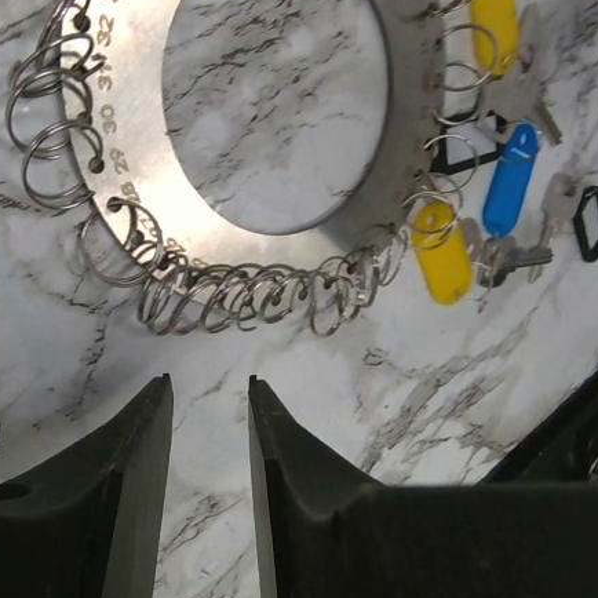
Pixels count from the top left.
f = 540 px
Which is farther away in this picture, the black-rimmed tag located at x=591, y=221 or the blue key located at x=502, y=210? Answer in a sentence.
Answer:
When the black-rimmed tag located at x=591, y=221 and the blue key located at x=502, y=210 are compared by camera distance, the farther is the black-rimmed tag.
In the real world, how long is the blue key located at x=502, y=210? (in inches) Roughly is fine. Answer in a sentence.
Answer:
From one end to the other, the blue key located at x=502, y=210 is roughly 2 in.
